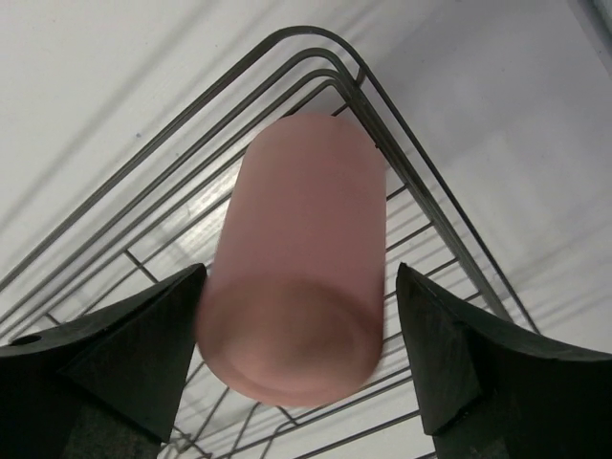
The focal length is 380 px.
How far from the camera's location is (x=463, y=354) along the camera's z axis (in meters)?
0.08

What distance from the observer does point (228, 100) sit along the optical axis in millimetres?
238

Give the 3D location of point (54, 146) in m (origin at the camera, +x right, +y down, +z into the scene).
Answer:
(-0.185, -0.058, 0.266)

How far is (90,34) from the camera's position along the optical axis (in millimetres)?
231

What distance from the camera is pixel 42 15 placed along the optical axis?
9.09 inches

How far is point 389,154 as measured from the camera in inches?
9.37

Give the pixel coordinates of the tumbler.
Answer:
(301,259)

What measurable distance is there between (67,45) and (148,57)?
2.12 inches

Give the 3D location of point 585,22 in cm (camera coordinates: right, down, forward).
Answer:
(14.6, -11.0, 19.9)

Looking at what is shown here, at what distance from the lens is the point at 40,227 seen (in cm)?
29.8

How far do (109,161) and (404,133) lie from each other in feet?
0.67

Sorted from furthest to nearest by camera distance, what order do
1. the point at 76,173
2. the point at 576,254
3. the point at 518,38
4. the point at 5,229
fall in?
the point at 5,229 > the point at 76,173 > the point at 576,254 > the point at 518,38

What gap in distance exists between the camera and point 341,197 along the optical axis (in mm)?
132

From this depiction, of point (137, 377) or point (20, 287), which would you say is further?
point (20, 287)

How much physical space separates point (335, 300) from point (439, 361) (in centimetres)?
3.2

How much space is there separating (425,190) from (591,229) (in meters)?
0.11

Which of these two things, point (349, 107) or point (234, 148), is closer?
point (349, 107)

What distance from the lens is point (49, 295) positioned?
326mm
